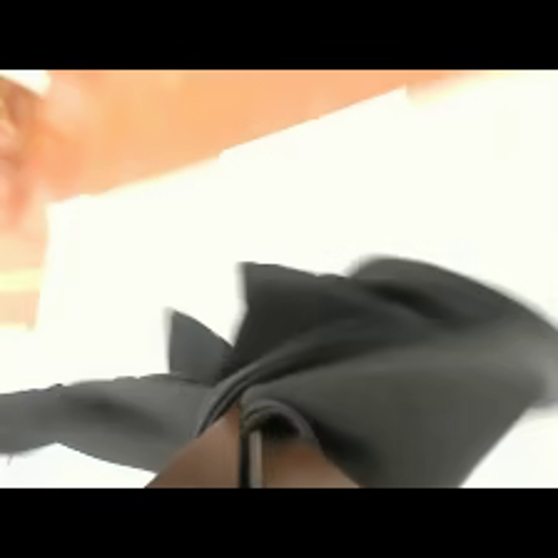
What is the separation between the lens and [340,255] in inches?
21.20

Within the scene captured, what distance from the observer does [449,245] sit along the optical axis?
467 millimetres

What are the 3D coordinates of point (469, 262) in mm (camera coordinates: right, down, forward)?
(180, -38, 454)

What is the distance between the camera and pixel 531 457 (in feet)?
1.29

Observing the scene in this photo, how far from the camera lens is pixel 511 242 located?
0.43 meters

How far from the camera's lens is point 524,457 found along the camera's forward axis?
0.40m

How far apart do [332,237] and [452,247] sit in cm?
11.9

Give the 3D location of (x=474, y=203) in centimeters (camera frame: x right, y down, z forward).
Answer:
(18.6, -8.6, 45.9)

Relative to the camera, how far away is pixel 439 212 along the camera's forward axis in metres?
0.48

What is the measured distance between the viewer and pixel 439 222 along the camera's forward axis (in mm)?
476

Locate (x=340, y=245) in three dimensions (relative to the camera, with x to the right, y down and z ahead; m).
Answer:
(0.092, -0.061, 0.540)

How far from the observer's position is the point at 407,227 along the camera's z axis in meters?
0.49

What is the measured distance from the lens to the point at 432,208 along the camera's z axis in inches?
18.98
